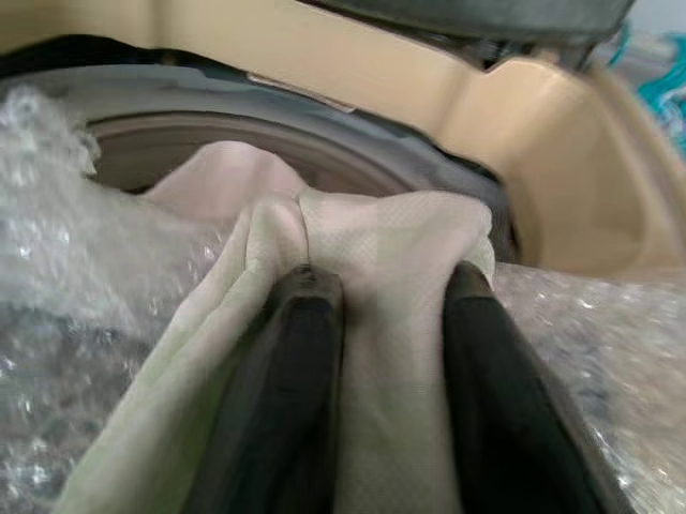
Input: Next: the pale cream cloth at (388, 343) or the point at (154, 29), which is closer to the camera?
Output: the pale cream cloth at (388, 343)
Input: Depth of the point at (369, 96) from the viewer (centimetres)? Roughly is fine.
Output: 37 centimetres
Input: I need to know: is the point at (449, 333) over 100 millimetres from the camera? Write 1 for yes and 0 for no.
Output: 0
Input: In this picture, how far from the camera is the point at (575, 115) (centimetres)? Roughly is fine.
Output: 31 centimetres
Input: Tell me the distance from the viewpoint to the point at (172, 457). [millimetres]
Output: 62 millimetres
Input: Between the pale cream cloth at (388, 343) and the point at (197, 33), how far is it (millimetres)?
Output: 359 millimetres
